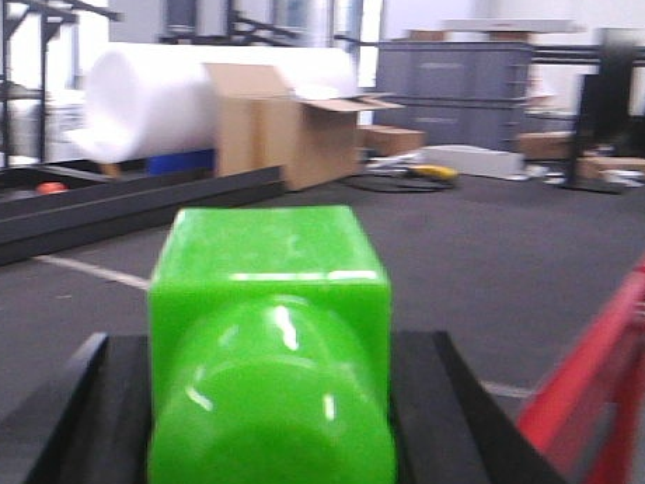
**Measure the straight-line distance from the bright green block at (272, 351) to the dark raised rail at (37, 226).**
48.6 inches.

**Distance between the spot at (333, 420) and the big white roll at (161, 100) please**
76.0 inches.

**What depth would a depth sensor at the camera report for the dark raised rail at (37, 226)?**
47.8 inches.

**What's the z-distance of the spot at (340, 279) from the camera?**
4.0 inches.

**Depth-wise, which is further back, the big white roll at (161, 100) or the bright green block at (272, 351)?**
The big white roll.

